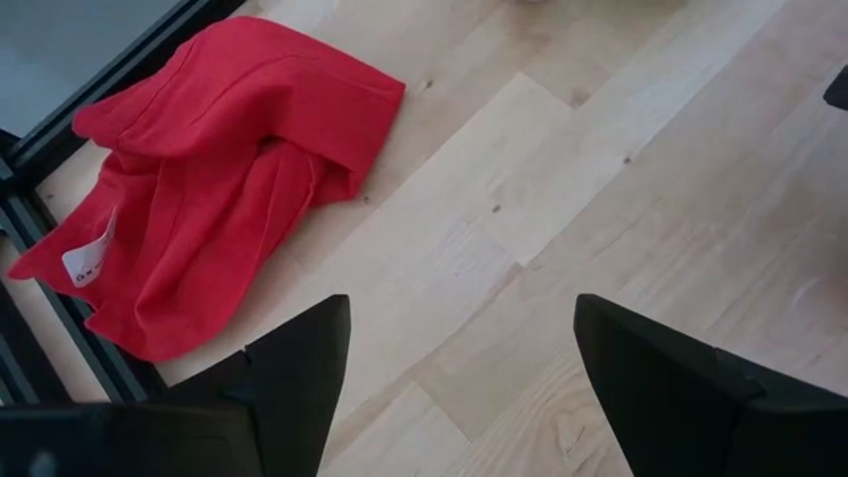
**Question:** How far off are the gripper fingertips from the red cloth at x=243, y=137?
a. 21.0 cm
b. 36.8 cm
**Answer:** a. 21.0 cm

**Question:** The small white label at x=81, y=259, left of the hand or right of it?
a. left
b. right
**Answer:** a. left

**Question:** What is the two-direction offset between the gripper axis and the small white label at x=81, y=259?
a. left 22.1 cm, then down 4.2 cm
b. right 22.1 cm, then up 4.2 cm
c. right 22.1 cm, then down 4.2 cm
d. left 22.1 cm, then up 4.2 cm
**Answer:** a. left 22.1 cm, then down 4.2 cm

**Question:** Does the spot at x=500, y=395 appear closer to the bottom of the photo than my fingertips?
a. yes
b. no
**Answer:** a. yes

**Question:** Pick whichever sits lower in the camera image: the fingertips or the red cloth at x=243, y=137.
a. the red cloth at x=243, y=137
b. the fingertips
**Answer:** b. the fingertips

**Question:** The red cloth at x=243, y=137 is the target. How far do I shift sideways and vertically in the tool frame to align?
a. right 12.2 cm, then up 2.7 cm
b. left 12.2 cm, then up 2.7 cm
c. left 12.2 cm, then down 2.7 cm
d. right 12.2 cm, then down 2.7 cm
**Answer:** b. left 12.2 cm, then up 2.7 cm

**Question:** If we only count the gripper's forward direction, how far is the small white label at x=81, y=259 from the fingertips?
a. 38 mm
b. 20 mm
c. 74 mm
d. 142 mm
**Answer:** d. 142 mm

